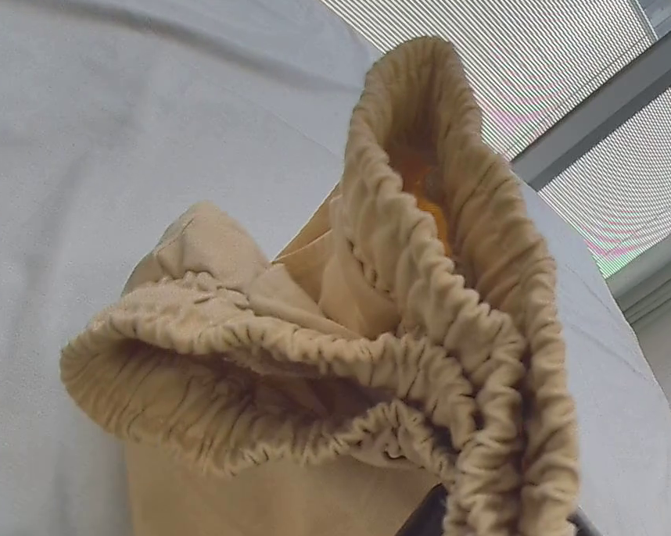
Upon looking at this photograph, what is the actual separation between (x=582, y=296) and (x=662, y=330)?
1.251 m

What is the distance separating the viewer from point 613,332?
836 mm

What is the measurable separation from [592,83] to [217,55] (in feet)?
4.006

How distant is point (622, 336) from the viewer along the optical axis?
0.894 metres

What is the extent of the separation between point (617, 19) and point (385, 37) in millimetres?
732

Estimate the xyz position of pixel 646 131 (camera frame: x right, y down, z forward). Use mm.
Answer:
(1047, -507, 1092)

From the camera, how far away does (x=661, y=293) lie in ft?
4.774

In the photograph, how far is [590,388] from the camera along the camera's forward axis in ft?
1.729

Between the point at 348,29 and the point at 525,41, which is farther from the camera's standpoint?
the point at 525,41

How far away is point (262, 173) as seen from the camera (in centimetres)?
36.8

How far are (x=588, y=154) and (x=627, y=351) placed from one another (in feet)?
2.401

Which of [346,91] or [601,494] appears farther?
[346,91]

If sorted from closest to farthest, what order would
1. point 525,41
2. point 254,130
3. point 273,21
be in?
point 254,130, point 273,21, point 525,41

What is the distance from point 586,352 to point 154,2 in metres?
0.804

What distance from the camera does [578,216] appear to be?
1.359 meters

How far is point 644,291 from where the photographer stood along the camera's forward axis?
1.460 metres

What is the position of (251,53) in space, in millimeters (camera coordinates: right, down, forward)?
(-116, -259, 488)

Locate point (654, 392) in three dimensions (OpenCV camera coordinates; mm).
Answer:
(798, 337, 796)

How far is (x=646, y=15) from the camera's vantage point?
35.33 inches

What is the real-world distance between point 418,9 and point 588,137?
2.251ft

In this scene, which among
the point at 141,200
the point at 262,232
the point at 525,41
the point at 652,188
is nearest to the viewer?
the point at 141,200

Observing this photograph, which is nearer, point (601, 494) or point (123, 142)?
point (123, 142)

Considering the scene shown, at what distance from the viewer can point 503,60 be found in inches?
42.58
